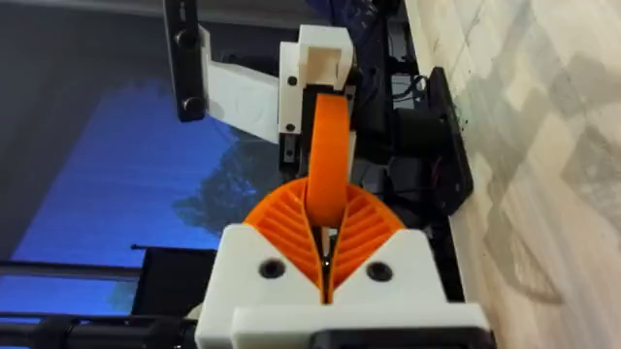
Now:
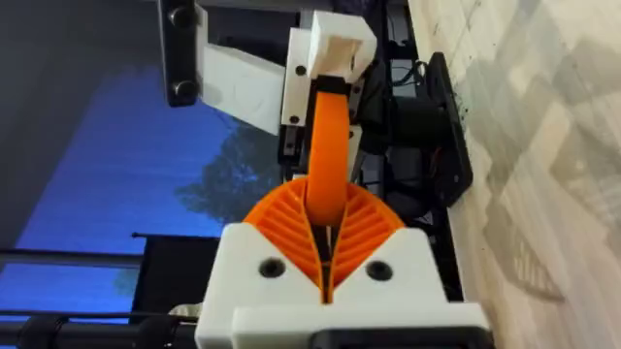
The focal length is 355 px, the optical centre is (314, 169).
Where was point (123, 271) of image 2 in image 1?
[122, 284]
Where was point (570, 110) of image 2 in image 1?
[565, 121]
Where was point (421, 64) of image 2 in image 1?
[422, 78]
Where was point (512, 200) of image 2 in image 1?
[513, 207]
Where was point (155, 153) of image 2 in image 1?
[155, 165]
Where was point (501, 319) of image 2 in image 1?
[502, 320]
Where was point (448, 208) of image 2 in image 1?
[449, 216]
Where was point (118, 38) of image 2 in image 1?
[121, 51]
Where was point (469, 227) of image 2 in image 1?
[470, 234]
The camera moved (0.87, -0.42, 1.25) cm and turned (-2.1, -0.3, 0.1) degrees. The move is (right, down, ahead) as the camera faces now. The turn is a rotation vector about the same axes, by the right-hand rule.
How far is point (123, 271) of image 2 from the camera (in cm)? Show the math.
In image 1: (122, 284)
Lens distortion: small
With the camera's turn undone = (122, 284) rotated by (2.1, 0.3, -0.1) degrees = (127, 270)
Disparity in x = 127 - 123 = 4 px, too small to triangulate
Depth ≈ 234.3 cm
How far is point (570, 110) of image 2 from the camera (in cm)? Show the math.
In image 1: (565, 121)
Lens distortion: small
With the camera's turn undone = (565, 121) rotated by (2.1, 0.3, -0.1) degrees = (569, 107)
Disparity in y = 107 - 110 = -3 px, too small to triangulate
Depth ≈ 24.0 cm
